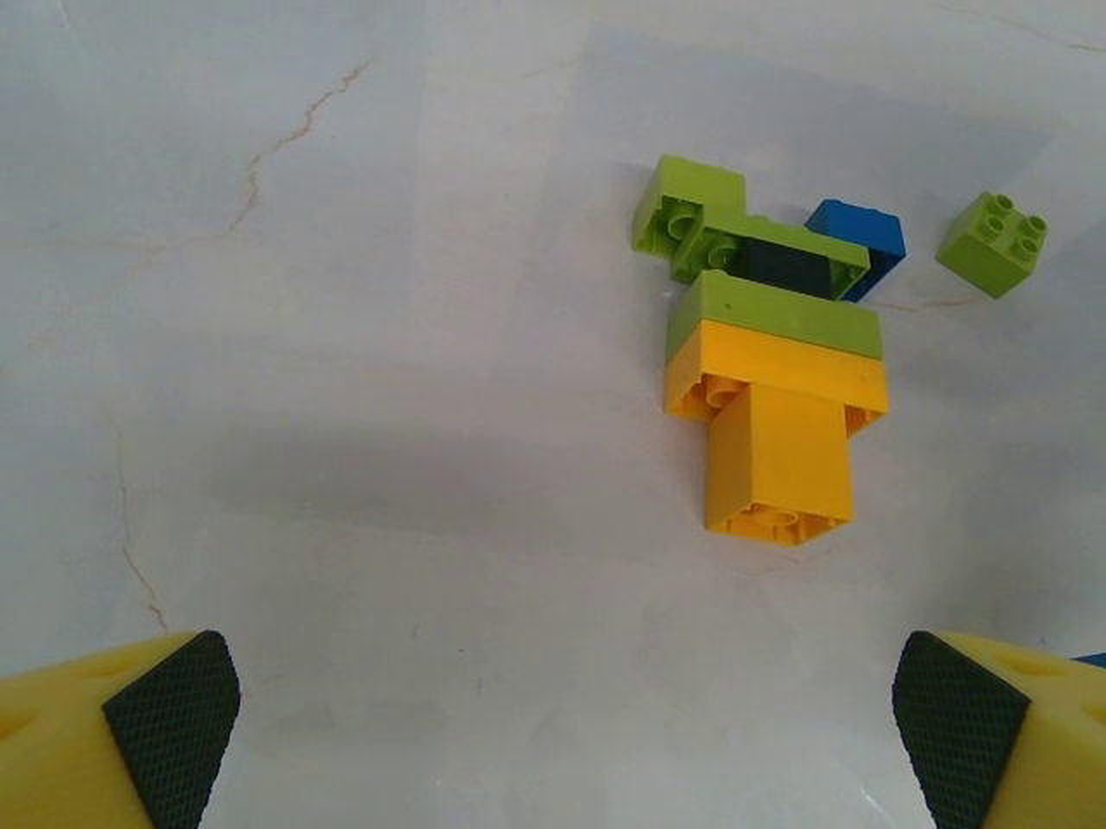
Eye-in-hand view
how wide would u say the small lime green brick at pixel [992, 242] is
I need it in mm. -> About 37 mm across.
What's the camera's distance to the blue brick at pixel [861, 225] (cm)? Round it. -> 24 cm.
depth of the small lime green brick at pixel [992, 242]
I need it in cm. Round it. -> I'd say 28 cm.
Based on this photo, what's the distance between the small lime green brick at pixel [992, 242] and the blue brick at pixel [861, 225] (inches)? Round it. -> About 3 in, straight-line.
